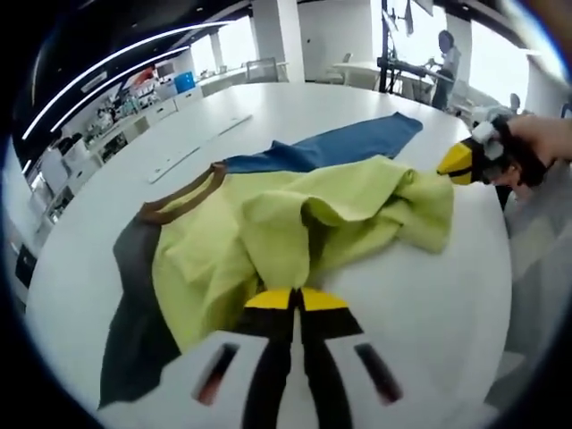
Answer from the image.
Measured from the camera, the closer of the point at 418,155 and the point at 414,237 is the point at 414,237.
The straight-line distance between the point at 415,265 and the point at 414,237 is 2.8 centimetres.
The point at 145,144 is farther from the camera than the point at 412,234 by 30.5 centimetres.
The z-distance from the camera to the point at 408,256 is 15.5 centimetres.
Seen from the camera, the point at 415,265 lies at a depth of 14.8 centimetres.
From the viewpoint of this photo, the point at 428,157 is 26.2 centimetres away.
